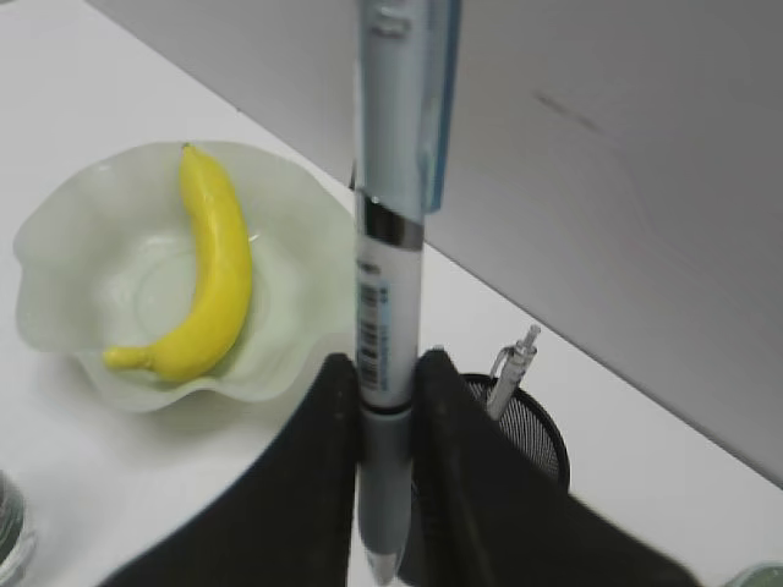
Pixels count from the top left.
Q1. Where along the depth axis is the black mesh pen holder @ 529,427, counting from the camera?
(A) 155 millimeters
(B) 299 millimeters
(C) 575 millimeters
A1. (B)

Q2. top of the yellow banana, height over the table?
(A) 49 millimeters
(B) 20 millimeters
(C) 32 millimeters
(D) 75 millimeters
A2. (A)

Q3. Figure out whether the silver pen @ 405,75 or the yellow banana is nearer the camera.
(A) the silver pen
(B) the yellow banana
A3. (A)

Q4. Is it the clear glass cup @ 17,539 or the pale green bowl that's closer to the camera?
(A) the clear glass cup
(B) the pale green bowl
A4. (A)

